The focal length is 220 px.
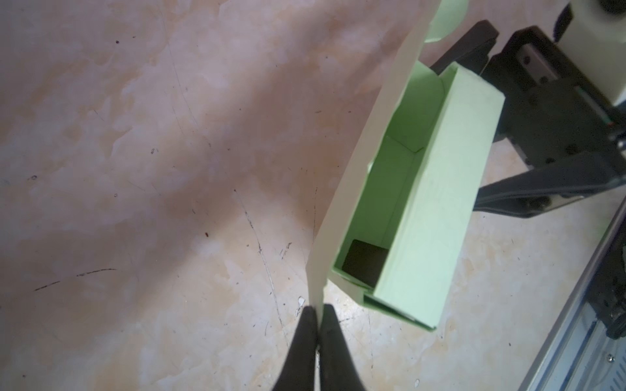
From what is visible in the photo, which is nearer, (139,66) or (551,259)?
(139,66)

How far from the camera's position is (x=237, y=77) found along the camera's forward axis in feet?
0.675

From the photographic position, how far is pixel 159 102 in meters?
0.187

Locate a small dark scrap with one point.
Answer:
(364,263)

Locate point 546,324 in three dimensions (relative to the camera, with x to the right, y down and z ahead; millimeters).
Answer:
(281, 151, 271)

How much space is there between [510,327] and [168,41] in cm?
45.0

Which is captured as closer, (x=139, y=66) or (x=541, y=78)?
(x=541, y=78)

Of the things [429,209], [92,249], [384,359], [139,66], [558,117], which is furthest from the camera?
[384,359]

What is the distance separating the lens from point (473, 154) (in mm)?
131

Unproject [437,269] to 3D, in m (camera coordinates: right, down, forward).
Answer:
(0.061, 0.037, 0.113)

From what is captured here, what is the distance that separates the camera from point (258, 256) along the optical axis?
193 millimetres

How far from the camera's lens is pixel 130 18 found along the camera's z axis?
18.8 cm

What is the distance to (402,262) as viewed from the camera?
10.8cm

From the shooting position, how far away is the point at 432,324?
110 millimetres

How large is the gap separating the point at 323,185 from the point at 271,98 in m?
0.094

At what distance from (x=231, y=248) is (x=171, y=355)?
8.5cm

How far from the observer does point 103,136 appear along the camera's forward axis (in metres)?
0.174

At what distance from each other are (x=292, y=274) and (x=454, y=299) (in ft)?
0.593

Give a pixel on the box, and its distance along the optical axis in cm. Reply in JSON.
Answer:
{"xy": [440, 202], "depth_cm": 12.0}
